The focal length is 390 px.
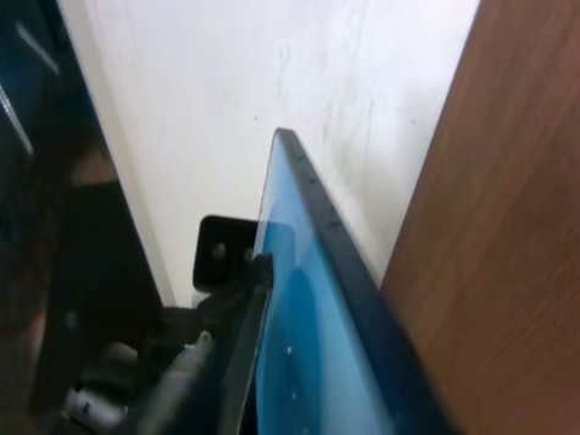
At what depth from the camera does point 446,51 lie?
41.8 centimetres

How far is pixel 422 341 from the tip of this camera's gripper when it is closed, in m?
0.576

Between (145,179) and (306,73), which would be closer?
(306,73)

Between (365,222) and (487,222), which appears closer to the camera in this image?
(487,222)

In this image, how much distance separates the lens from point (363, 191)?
54.0 centimetres

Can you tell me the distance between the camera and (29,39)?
121.44 inches

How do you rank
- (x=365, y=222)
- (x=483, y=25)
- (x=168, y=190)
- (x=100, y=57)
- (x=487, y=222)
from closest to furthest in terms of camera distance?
(x=100, y=57) → (x=483, y=25) → (x=487, y=222) → (x=168, y=190) → (x=365, y=222)

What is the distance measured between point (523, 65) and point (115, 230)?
1206 millimetres

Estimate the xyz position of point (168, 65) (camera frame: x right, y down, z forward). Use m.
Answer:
(-0.111, -0.139, 0.358)

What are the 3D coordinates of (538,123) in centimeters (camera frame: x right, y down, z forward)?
(21.9, -8.3, 34.3)

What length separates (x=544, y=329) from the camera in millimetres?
372

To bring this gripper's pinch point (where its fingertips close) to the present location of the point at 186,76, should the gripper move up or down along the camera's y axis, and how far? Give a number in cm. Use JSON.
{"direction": "up", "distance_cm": 16.8}

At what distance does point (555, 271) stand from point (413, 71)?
0.244m

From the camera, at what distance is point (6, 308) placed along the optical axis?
258.8 cm

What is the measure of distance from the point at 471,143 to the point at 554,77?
116 millimetres

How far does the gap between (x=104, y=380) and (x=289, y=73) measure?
0.310 m

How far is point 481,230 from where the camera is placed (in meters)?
0.438

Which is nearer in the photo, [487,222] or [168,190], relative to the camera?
[487,222]

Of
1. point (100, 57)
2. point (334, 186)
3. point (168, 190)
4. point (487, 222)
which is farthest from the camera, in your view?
point (334, 186)

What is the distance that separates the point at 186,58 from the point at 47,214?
10.129ft

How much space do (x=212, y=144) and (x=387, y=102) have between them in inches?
8.01

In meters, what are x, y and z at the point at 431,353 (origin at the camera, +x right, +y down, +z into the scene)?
(0.212, 0.203, 0.585)

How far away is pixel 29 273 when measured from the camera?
2.732 m

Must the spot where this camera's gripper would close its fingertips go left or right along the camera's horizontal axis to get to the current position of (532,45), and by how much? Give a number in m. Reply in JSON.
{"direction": "right", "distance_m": 0.210}

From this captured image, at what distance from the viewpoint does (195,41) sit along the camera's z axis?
348mm

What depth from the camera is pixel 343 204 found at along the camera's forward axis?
0.548 meters

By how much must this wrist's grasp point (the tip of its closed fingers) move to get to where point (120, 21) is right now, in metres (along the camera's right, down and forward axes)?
(-0.140, -0.198, 0.227)
